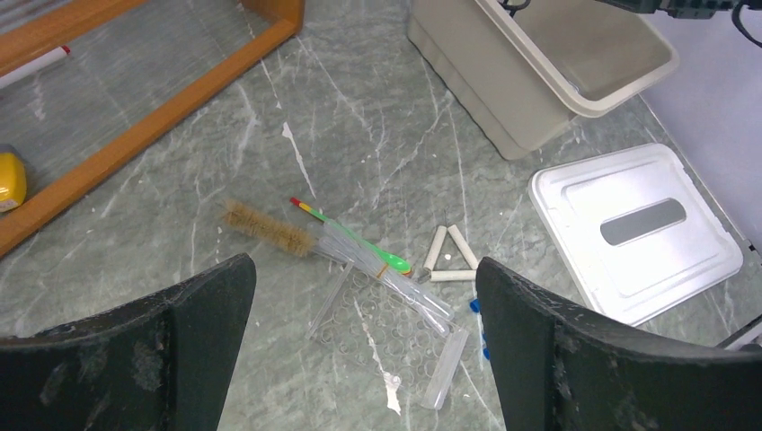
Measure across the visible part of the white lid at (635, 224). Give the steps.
Physical size ≈ 21.0 cm
Opposite edges: (599, 156), (677, 302)
Size in the image = √((677 - 599)² + (302 - 156)²) = 166 px
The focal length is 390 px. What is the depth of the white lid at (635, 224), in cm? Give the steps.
Distance = focal length · physical size / size in the image = 390 · 21.0 / 166 = 49.3 cm
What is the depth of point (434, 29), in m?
0.491
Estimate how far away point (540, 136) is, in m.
0.435
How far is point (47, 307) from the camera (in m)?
0.312
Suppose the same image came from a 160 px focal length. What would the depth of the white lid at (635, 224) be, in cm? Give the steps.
Distance = focal length · physical size / size in the image = 160 · 21.0 / 166 = 20.2 cm
